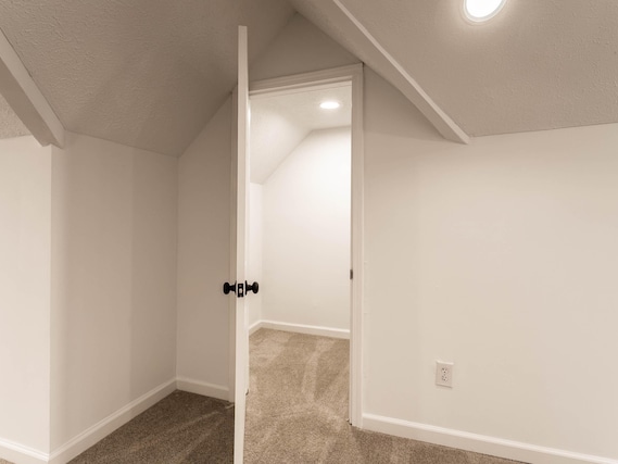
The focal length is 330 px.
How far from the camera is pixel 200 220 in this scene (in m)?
2.21

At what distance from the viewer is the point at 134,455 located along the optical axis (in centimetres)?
160

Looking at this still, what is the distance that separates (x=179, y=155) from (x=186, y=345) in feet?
4.20

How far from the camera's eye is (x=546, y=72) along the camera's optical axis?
1298 mm

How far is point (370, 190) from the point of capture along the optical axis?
185 centimetres

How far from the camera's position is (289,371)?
8.53ft

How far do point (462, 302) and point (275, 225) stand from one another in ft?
7.60

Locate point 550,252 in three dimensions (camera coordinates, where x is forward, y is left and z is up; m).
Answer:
(1.59, -1.13, -0.10)

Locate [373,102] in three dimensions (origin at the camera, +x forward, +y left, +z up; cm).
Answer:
(185, -35, 71)

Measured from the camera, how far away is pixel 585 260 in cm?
154

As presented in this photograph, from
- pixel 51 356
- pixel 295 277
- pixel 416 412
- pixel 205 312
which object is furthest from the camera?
pixel 295 277

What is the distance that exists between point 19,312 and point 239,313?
1.10 metres

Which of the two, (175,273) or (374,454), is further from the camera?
(175,273)

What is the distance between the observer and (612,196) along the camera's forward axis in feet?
4.95

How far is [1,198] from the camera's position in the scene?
1576 mm

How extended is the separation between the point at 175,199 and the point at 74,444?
4.65ft

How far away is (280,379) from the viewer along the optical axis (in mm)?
2454

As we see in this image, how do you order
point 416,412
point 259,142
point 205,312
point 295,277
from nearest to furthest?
point 416,412
point 205,312
point 259,142
point 295,277

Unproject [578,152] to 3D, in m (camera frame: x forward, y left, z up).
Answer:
(1.54, -1.22, 0.36)

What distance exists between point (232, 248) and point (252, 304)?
1632mm

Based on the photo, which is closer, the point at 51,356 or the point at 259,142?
the point at 51,356

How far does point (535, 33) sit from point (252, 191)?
270 centimetres

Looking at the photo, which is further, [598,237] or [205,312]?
[205,312]
